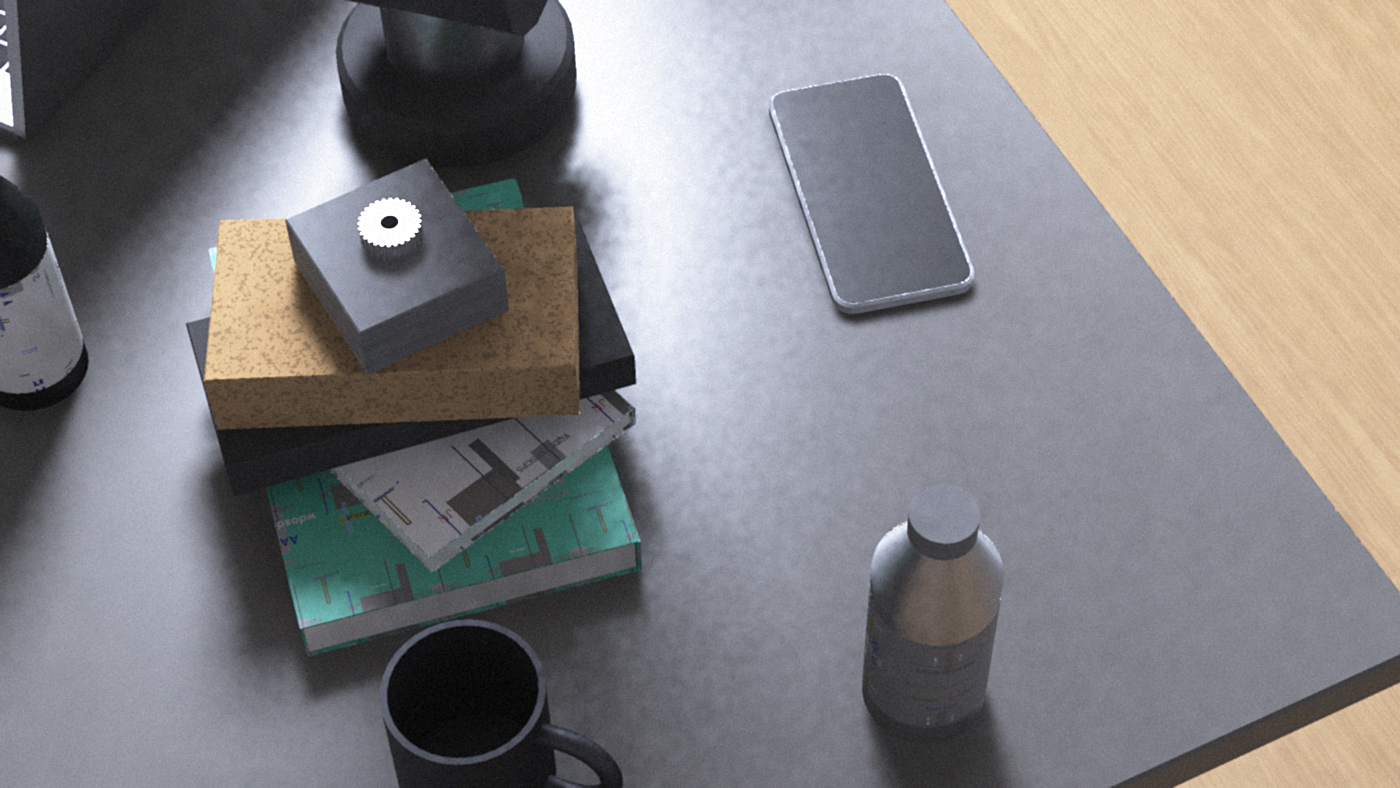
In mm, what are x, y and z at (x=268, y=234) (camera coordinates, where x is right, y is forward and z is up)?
(-207, 1200, 76)

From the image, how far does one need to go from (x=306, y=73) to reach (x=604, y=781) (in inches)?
20.03

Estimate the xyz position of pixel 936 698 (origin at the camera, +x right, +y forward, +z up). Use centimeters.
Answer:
(10.5, 111.3, -13.5)

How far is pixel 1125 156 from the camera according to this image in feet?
8.389

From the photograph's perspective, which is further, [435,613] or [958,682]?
[435,613]

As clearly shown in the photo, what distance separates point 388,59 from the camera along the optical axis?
1.358 metres

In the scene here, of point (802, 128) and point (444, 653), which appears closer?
point (444, 653)

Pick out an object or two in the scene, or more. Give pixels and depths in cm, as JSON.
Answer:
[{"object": "gear", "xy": [390, 229], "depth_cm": 114.5}]

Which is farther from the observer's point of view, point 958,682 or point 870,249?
point 870,249

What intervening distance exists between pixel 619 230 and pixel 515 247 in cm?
14.7

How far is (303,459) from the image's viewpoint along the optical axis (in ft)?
3.870

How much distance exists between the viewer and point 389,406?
116.9cm

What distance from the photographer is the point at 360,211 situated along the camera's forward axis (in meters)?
1.165

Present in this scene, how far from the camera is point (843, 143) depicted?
1.356 metres

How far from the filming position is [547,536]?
1.186 m

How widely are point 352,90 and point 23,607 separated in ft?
1.103

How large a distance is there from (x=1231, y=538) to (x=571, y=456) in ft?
1.055

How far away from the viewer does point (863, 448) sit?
1.245m
